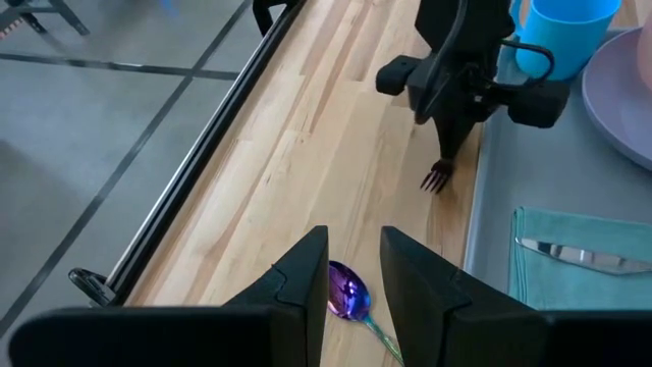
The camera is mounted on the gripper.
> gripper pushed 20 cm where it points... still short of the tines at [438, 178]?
Yep
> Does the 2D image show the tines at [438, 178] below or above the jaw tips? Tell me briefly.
In the 2D image, the tines at [438, 178] is above the jaw tips.
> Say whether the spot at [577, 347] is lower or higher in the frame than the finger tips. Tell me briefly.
The spot at [577, 347] is lower in the frame.
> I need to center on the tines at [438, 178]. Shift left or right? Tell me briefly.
Right, that's it.
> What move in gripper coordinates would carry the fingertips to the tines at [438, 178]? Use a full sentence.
Move 11.9 cm to the right, 6.9 cm down and 27.3 cm forward.
